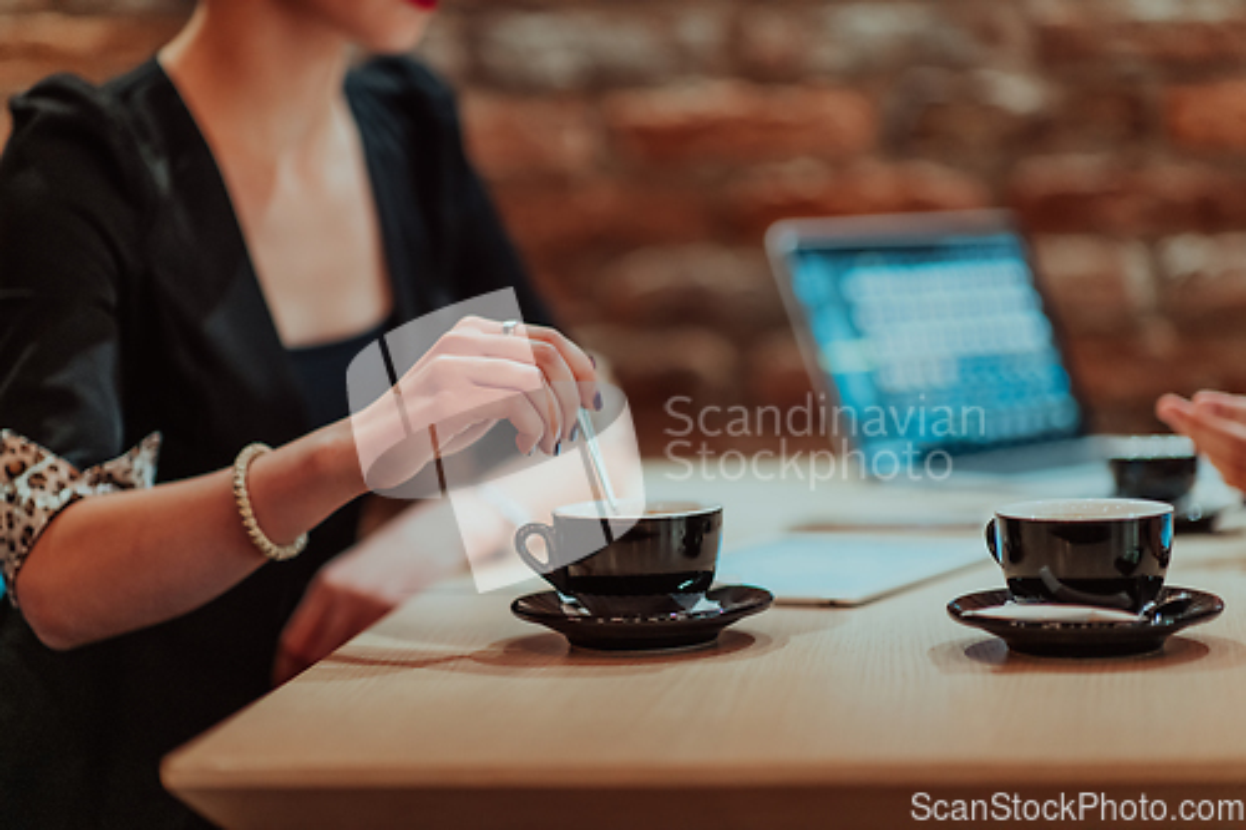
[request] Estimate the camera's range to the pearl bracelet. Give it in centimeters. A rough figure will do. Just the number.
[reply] 112
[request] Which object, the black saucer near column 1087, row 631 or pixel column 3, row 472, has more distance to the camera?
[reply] pixel column 3, row 472
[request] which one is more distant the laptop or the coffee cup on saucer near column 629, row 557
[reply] laptop
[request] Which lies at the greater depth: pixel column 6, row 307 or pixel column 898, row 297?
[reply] pixel column 898, row 297
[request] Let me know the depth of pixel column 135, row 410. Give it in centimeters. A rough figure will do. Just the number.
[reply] 136
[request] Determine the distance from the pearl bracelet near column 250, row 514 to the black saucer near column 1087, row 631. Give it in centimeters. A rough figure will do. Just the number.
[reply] 49
